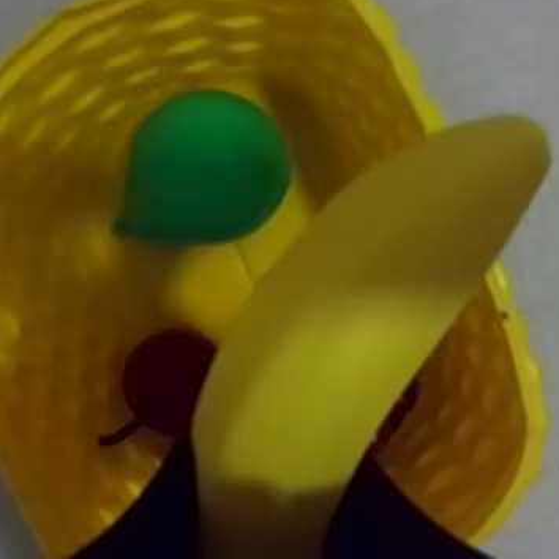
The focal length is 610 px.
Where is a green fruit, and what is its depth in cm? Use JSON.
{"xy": [209, 176], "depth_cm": 23.1}
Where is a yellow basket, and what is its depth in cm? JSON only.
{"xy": [46, 291], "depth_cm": 24.7}
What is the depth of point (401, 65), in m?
0.181
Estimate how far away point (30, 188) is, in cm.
23.8
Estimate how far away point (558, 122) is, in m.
0.268
